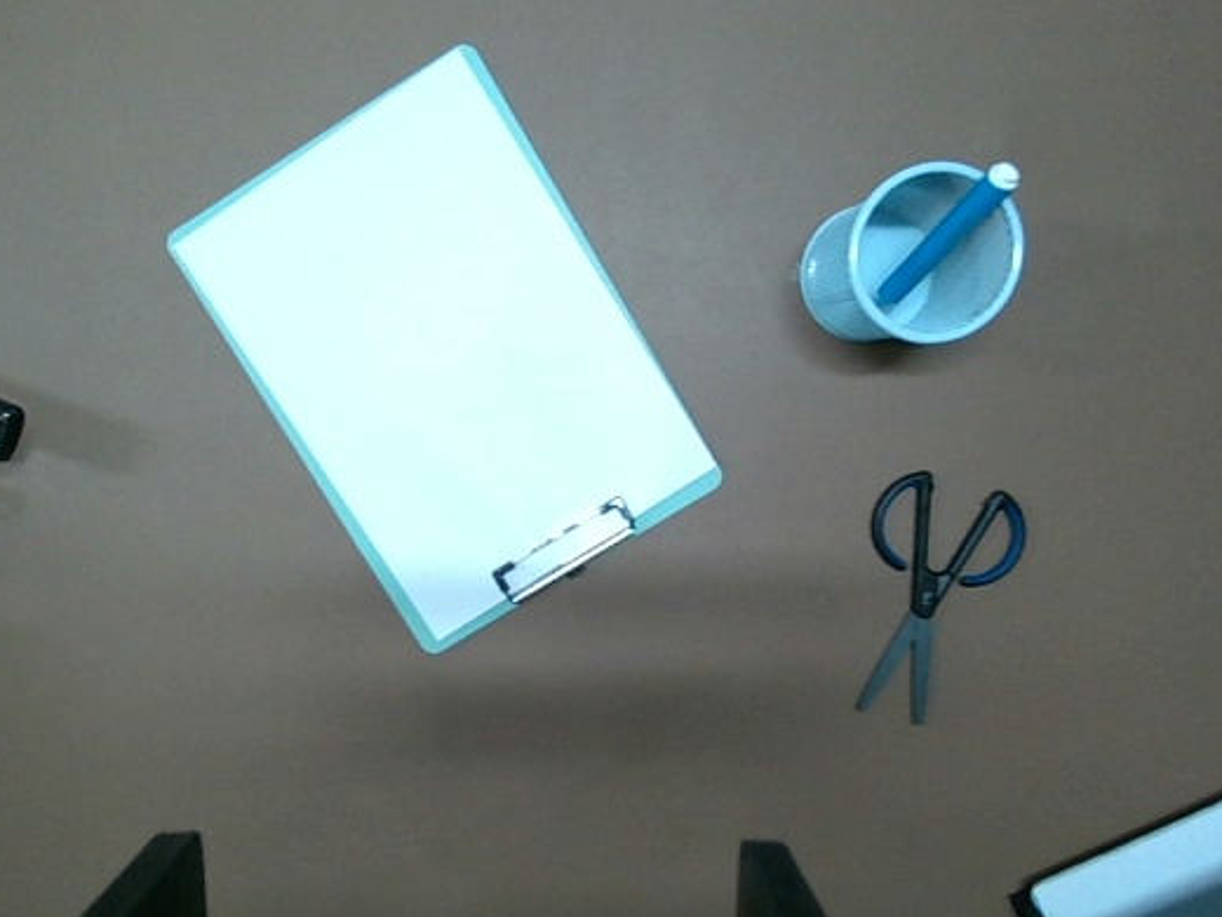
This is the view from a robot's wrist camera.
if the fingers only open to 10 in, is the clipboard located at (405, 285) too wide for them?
no

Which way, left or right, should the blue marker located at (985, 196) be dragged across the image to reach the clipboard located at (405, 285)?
left

